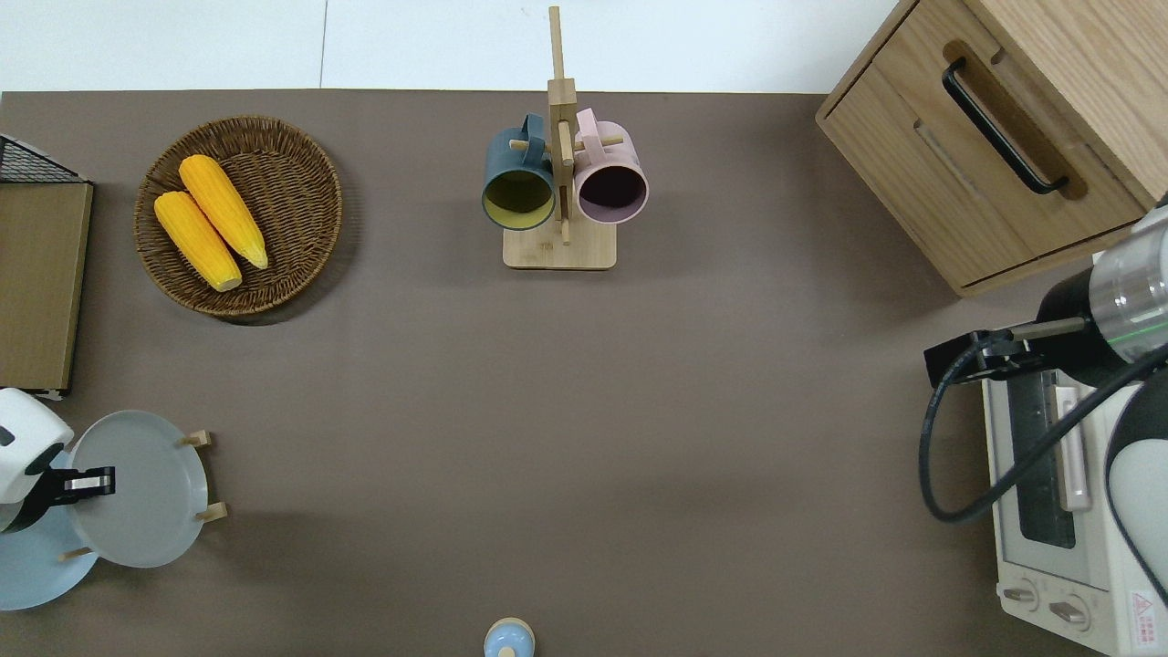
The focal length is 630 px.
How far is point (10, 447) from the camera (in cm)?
50.3
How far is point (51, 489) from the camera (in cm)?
56.8
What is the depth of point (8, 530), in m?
0.542
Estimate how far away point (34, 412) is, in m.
0.518
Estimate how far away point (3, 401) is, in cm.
51.5
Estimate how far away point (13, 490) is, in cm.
50.1
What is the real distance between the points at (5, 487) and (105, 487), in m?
0.121
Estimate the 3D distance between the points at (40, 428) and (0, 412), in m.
0.031
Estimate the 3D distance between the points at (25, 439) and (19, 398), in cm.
3.7
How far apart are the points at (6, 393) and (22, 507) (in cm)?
9.9
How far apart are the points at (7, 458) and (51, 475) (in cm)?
8.2
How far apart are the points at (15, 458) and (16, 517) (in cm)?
7.2
